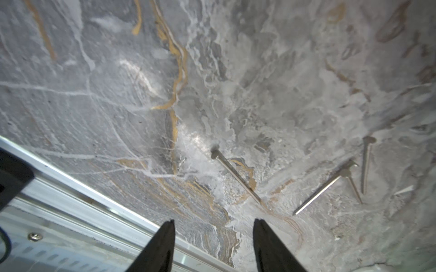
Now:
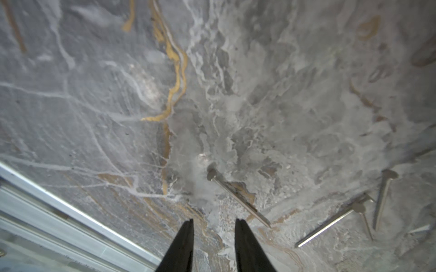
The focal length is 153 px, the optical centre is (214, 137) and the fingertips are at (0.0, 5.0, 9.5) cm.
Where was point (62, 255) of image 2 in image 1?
[89, 237]
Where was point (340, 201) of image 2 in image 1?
[329, 169]
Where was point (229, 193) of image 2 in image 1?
[230, 171]
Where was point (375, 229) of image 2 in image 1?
[363, 192]
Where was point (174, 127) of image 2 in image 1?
[179, 113]
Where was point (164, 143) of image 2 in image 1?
[172, 128]
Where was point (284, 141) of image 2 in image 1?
[274, 118]
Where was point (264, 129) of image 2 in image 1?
[256, 108]
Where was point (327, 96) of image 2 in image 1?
[307, 75]
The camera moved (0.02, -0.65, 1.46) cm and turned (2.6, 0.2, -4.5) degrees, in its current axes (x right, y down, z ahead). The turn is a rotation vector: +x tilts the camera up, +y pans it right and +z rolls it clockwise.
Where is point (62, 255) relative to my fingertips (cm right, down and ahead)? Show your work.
Match in image 1: (89, 237)
Lens distortion: small
Without the rotation = (89, 237) rotated by (-2.6, -0.2, 4.5) degrees = (76, 237)
Shift in y = 237 - 255 = -18 px
Pixels from centre = 237 - 137 = 100 px
Depth = (focal length * move down - pixels from centre * move ahead) / shift = (153 * (-0.65) - 100 * 1.46) / (-18) = (-99.45 - 146) / (-18) = -245.45 / (-18) = 13.6 cm
Right of the camera ≈ -13.7 cm
Down from the camera ≈ 9.8 cm
Offset = (right, down, depth) - fingertips = (-13.7, 9.8, 13.6) - (0.0, 5.0, 9.5) = (-13.7, 4.8, 4.1) cm
Between the fingers? no
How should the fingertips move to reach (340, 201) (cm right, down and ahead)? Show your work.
Match in image 1: (329, 169)
Lens distortion: small, but non-square pixels can throw off triangulation
Estimated depth ≈ 11.7 cm
Right of the camera ≈ 9.7 cm
Down from the camera ≈ 4.6 cm
Offset = (right, down, depth) - fingertips = (9.7, 4.6, 11.7) - (0.0, 5.0, 9.5) = (9.7, -0.4, 2.2) cm
Between the fingers? no
